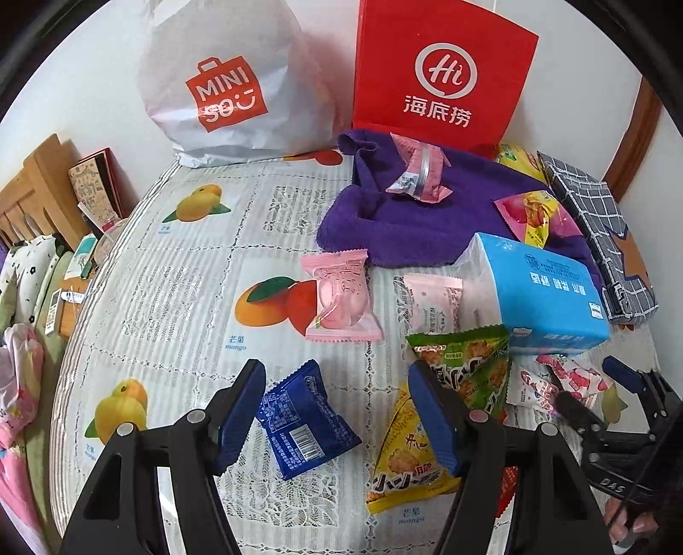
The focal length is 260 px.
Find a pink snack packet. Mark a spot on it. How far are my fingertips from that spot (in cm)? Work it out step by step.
Where the fingertips would meet: at (336, 365), depth ~ 13.1 cm
Pink snack packet: at (345, 316), depth ~ 18.2 cm
Forward = object depth - fingertip depth = 18.2 - 13.1 = 5.1 cm
Right of the fingertips ~ 0.6 cm
Down from the fingertips ~ -2.1 cm
Straight-line distance = sqrt(forward**2 + right**2 + down**2) = sqrt(5.1**2 + 0.6**2 + (-2.1)**2) = 5.5 cm
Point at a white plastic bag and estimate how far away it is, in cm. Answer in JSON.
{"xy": [224, 103], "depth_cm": 23.2}
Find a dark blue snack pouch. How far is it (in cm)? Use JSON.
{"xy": [307, 434], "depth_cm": 14.0}
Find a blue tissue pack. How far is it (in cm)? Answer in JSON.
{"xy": [541, 293], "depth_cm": 15.2}
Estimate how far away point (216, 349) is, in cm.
17.8
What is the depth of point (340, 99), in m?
0.345
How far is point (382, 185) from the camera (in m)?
0.292
